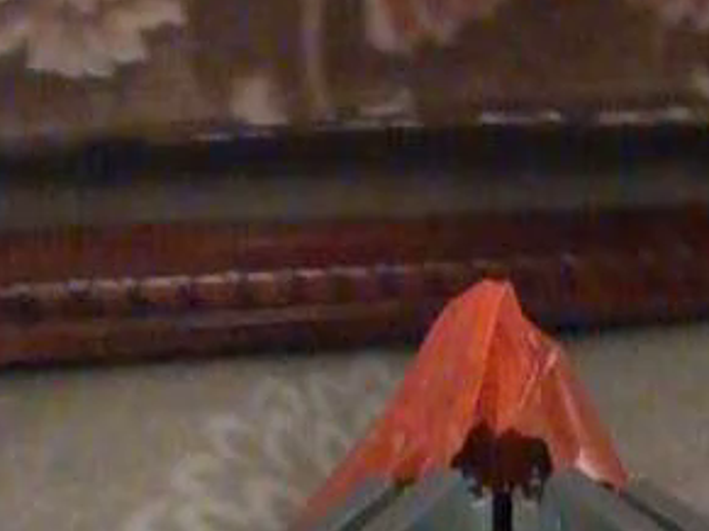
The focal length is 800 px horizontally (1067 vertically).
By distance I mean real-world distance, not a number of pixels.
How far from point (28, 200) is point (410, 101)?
0.30m

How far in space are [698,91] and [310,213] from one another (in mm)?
311

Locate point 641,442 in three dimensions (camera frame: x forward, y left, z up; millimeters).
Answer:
(739, -276, -126)

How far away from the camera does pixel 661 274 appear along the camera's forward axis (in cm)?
70.6

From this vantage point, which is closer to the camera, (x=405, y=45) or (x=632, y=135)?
(x=405, y=45)

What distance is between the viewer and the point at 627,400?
0.78 meters

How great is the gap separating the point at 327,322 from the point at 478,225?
0.472 ft

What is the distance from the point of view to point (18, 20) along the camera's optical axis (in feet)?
1.56

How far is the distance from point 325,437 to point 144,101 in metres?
0.32

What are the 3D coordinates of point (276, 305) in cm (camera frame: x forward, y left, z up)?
(67.9, 6.2, -2.4)

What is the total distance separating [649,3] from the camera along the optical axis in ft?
1.68

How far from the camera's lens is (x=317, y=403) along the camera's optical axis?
2.522ft

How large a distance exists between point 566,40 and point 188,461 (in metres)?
0.42

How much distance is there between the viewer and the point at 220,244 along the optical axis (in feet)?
2.16

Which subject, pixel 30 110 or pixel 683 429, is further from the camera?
pixel 683 429

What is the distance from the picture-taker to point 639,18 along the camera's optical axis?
51.3 centimetres

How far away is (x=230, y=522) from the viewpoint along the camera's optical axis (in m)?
0.68

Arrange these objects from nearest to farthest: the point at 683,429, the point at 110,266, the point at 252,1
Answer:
the point at 252,1 < the point at 110,266 < the point at 683,429

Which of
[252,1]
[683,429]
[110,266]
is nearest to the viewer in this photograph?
[252,1]

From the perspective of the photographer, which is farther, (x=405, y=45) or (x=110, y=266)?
(x=110, y=266)

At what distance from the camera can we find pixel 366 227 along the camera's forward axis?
0.67 meters

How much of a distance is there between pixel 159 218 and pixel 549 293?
0.33 meters

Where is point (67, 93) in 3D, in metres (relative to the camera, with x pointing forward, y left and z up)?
(0.497, 0.170, 0.078)
